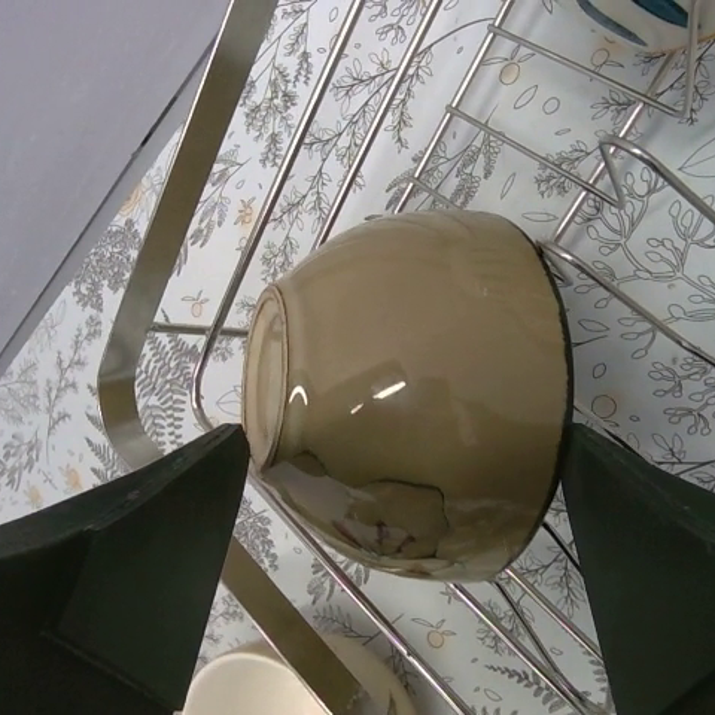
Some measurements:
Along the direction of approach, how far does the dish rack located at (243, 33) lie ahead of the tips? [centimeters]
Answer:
8.8
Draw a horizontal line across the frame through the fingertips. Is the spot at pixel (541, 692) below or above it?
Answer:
below
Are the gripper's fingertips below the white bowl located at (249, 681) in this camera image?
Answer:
no
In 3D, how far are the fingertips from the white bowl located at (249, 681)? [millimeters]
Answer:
191
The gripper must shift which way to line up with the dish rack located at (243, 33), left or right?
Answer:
left
